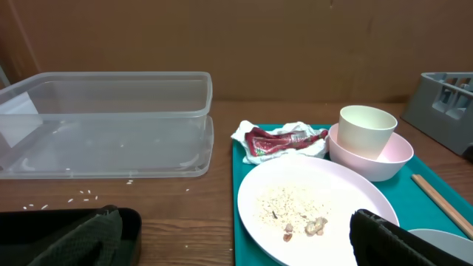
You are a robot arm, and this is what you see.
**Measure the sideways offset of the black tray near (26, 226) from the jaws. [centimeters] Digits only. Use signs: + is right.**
-22.4

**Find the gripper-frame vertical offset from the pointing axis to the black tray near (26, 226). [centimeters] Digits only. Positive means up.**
-12.8

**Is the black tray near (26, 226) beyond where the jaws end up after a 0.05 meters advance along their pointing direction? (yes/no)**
yes

